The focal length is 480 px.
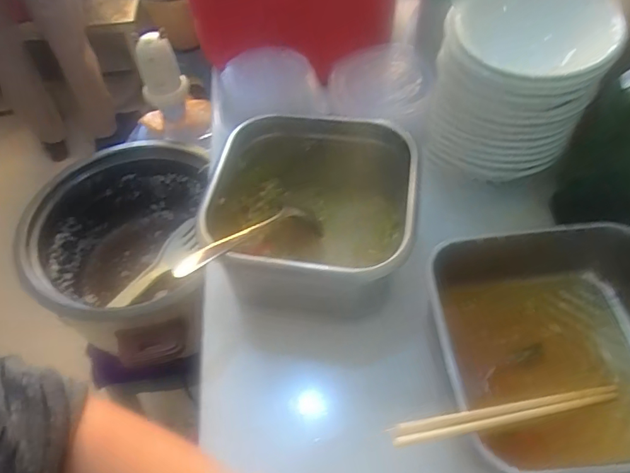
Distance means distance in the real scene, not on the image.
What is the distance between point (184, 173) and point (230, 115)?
0.986 feet

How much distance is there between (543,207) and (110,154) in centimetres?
69.2

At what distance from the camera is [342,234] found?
51.1cm

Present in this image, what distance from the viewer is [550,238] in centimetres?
43.0

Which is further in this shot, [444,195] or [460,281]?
[444,195]

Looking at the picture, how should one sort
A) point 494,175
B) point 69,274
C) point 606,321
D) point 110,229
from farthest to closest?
point 110,229
point 69,274
point 494,175
point 606,321

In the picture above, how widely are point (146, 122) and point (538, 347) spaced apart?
877 millimetres

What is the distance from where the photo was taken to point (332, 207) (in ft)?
1.72

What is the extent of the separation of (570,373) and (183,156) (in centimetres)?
68.1

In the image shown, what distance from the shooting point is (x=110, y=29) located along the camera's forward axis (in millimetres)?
1733

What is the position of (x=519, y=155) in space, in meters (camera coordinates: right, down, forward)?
(0.204, -0.080, 0.493)

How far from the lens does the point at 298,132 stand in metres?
0.50

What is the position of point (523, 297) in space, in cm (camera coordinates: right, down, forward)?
(19.8, 5.8, 46.3)

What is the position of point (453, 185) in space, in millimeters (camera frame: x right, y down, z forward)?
(143, -53, 510)

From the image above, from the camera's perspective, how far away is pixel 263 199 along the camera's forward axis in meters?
0.53

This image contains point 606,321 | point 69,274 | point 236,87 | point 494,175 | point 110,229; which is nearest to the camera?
point 606,321

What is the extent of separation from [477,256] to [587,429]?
163mm

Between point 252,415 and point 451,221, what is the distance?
299 millimetres

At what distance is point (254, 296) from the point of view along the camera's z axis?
1.510ft

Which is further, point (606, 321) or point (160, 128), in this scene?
point (160, 128)

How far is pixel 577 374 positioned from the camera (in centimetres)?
41.7

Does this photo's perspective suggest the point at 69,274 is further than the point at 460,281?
Yes

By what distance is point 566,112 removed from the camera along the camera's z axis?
46.2cm
